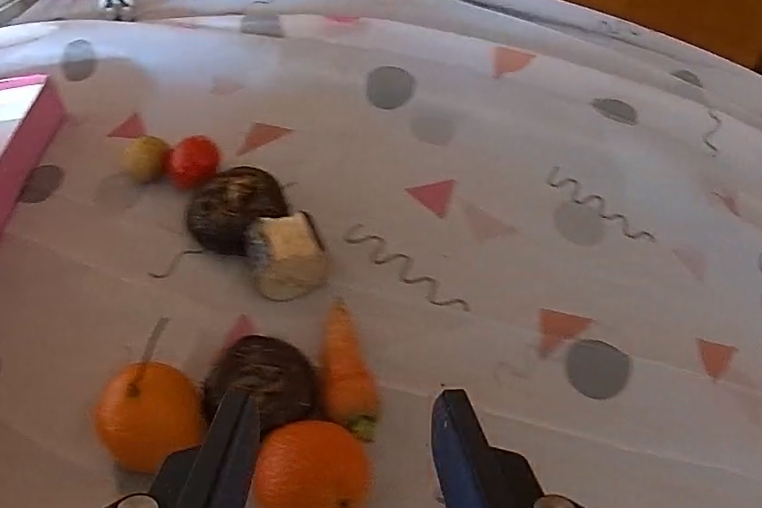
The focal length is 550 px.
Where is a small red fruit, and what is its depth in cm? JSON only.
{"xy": [194, 159], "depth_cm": 26.6}
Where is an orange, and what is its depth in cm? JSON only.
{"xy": [313, 470], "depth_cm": 16.3}
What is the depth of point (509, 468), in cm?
8.7
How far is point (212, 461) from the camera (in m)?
0.09
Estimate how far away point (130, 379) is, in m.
0.18
